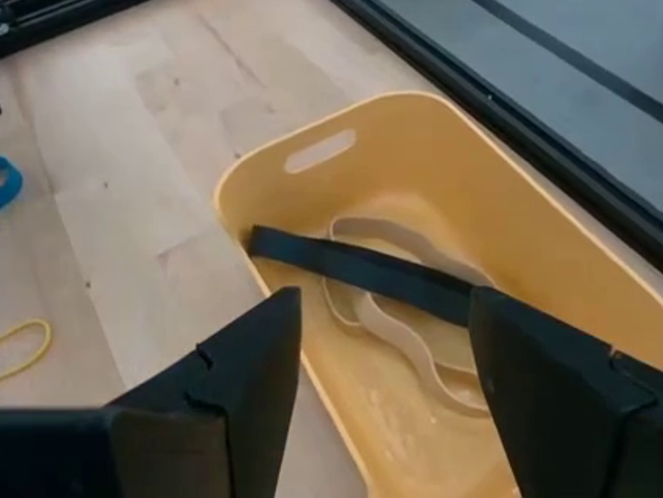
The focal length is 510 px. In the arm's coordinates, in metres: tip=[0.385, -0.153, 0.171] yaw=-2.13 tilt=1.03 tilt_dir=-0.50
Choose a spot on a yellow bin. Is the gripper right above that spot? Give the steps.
Yellow bin: at (392, 161)
Spot straight below the gripper: (392, 477)
Error right in the picture ≈ 0.011 m
Error up in the picture ≈ 0.176 m
Picture right, in the arm's axes = (cos(yaw), sin(yaw)) = (cos(-2.13), sin(-2.13)) = (-0.531, -0.848)
Picture up, in the arm's axes = (-sin(yaw), cos(yaw)) = (0.848, -0.531)
Move = error right · picture right + error up · picture up = 0.011 · (-0.531, -0.848) + 0.176 · (0.848, -0.531) = (0.143, -0.103) m
Target = tip + move = (0.385, -0.153) + (0.143, -0.103) = (0.528, -0.256) m
Length of the move = √(0.143² + (-0.103)²) = 0.176 m
Lined up (within 0.02 m)? 0.176 ≥ 0.02, so no
